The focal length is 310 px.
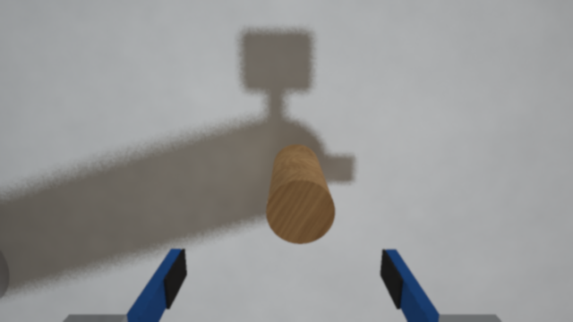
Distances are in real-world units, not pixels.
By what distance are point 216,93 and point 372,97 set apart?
0.379ft

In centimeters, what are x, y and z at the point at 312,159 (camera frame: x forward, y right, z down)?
(20.7, 1.7, -0.1)

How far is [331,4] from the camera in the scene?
0.22m

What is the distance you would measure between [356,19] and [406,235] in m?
0.17

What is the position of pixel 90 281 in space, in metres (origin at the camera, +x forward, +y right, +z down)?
(0.274, -0.171, 0.105)

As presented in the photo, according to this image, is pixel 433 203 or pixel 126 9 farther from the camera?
pixel 433 203

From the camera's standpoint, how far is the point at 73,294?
278mm

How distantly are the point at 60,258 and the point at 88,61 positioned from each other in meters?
0.17

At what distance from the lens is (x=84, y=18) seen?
220 millimetres

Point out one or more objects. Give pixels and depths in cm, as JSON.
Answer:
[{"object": "cylinder", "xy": [299, 197], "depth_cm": 16.0}]

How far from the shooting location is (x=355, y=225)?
10.24 inches

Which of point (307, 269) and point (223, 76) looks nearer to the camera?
point (223, 76)

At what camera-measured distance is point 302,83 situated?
0.23 meters

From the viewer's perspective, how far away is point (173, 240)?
264 millimetres

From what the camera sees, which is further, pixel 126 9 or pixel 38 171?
pixel 38 171

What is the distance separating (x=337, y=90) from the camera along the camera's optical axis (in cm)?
23.2

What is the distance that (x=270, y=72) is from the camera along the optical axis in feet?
0.75

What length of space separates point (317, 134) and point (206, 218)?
11.4cm
